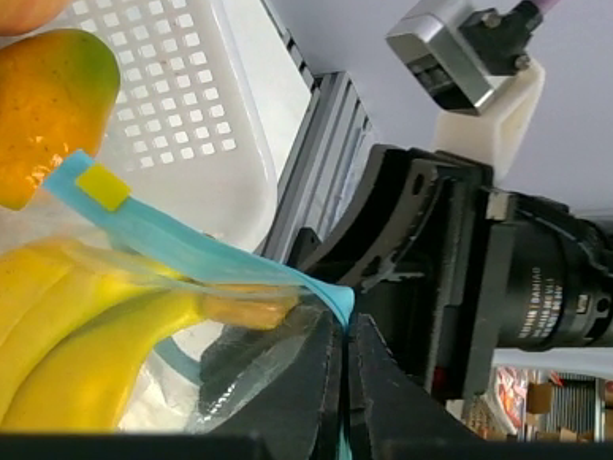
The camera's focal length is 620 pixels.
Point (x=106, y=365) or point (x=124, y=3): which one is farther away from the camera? Point (x=124, y=3).
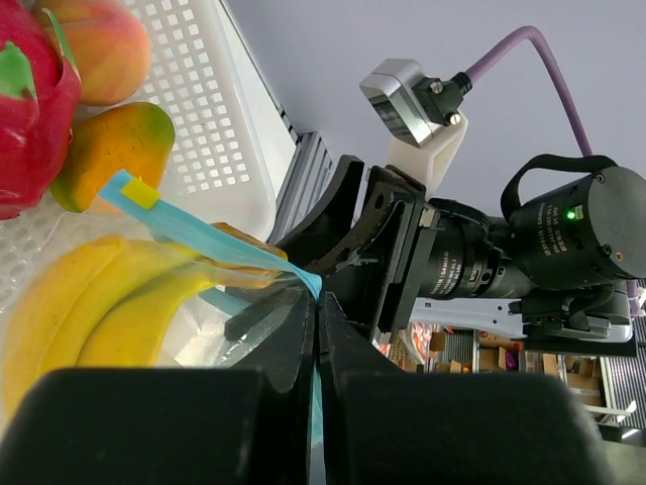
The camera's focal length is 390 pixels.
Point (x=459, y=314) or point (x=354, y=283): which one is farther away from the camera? Point (x=459, y=314).
